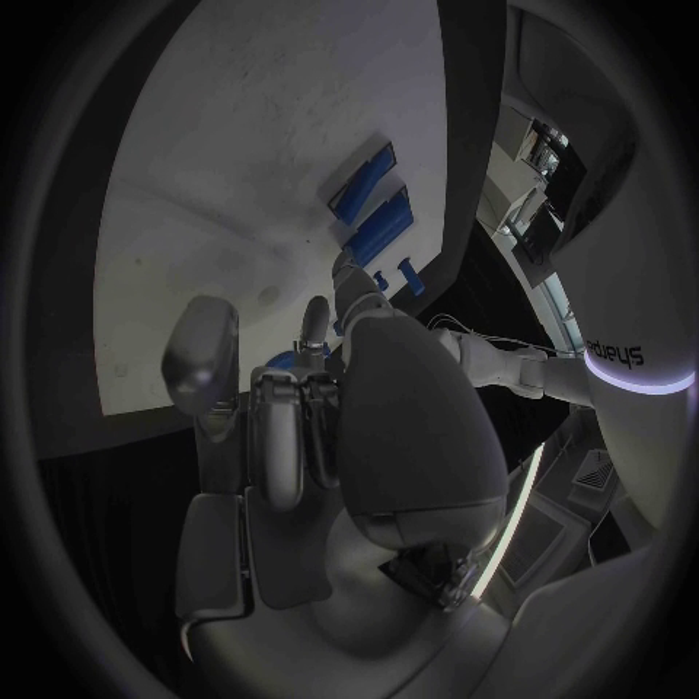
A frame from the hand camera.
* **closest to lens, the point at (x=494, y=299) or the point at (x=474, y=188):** the point at (x=474, y=188)
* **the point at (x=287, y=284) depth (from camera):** 0.16 meters
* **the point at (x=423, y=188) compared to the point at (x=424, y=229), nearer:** the point at (x=423, y=188)
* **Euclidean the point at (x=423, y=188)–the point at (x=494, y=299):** 1.31 meters
